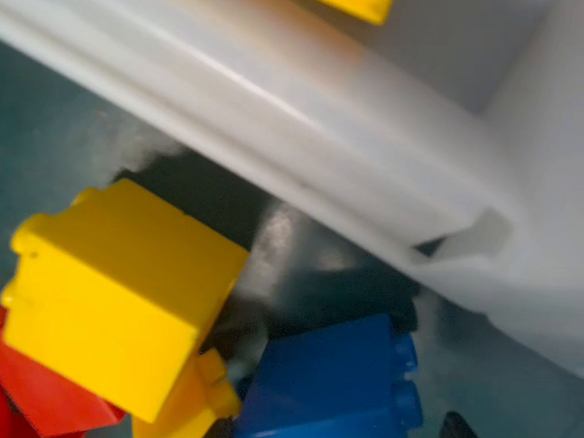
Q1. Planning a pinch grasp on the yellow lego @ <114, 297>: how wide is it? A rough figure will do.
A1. 4 centimetres.

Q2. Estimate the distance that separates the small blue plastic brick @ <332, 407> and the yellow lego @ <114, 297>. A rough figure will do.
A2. 5 centimetres.

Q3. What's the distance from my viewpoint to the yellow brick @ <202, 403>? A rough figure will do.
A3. 10 centimetres.

